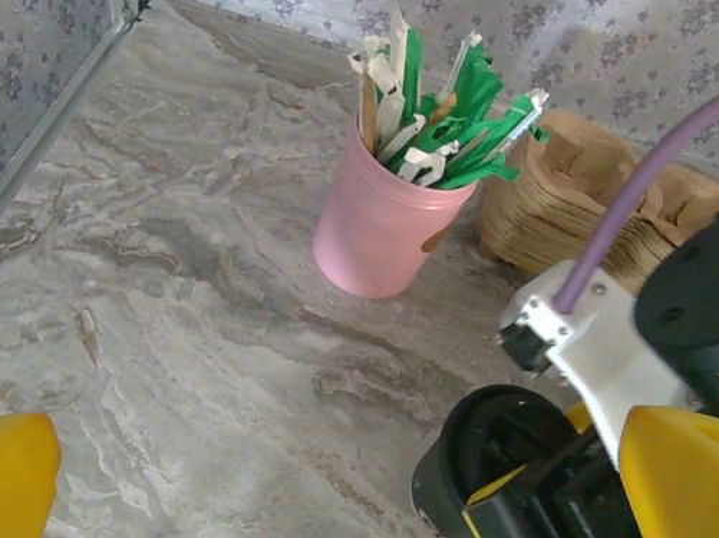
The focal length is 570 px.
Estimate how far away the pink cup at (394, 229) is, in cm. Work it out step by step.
True size: about 9.6 cm
Edges: (328, 197), (433, 248)
Size in pixels = sqrt((433 - 328)^2 + (248 - 197)^2) = 117 px
Depth = focal length * true size / size in pixels = 570 * 9.6 / 117 = 46.8 cm
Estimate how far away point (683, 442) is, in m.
0.08
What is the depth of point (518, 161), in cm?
47.8
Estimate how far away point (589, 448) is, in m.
0.23
